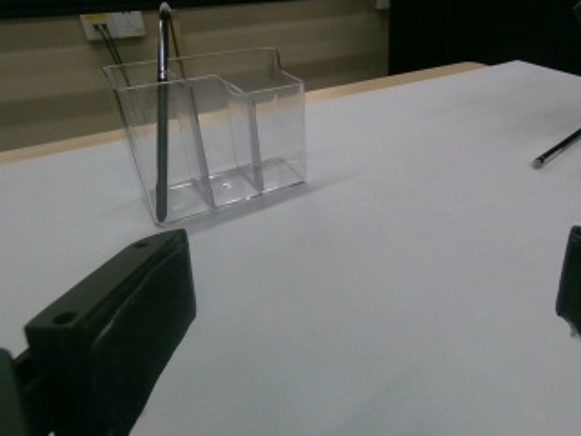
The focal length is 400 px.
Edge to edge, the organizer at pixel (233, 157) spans 5 in.
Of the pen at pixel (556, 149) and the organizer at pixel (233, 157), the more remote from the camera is the pen.
